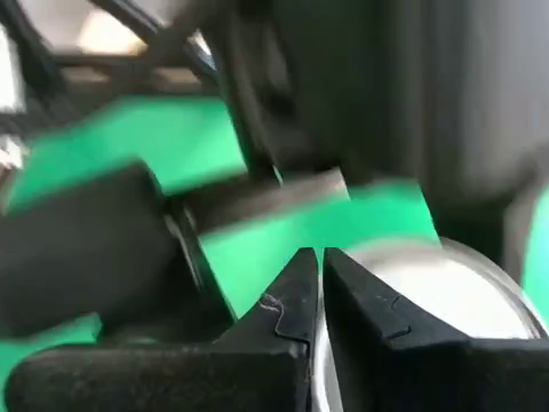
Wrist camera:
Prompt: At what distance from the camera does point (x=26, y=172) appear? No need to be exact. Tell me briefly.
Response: The depth at point (x=26, y=172) is 17 inches.

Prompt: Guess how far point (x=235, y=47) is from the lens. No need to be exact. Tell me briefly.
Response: From the lens, point (x=235, y=47) is about 4 inches away.

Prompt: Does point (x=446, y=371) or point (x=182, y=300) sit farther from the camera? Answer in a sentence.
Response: Depth comparison of point (x=446, y=371) and point (x=182, y=300): the farther is point (x=182, y=300).

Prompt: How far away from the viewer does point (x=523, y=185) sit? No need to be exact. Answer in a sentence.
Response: From where the picture was taken, point (x=523, y=185) is about 5 inches away.

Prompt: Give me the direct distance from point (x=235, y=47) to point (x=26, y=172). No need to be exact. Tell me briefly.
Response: Point (x=235, y=47) and point (x=26, y=172) sit about 17 inches from each other.

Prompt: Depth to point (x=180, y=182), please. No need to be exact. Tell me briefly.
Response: The camera is separated from point (x=180, y=182) by 16 inches.

